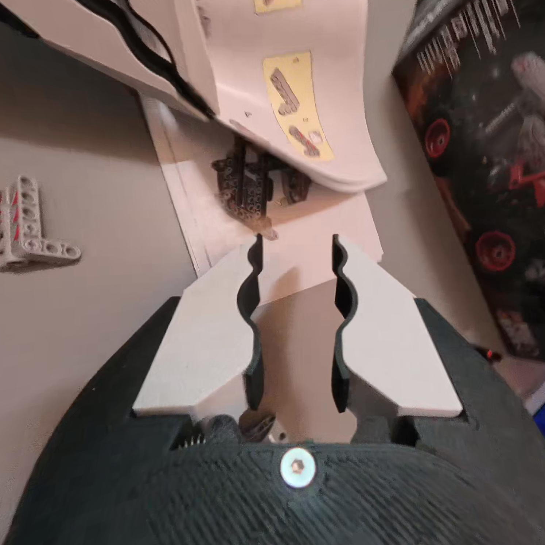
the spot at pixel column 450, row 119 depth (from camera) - 197 mm
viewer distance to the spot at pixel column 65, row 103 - 159 mm
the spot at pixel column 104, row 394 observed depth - 69 mm
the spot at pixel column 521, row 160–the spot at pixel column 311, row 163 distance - 132 mm
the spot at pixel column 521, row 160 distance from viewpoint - 168 mm
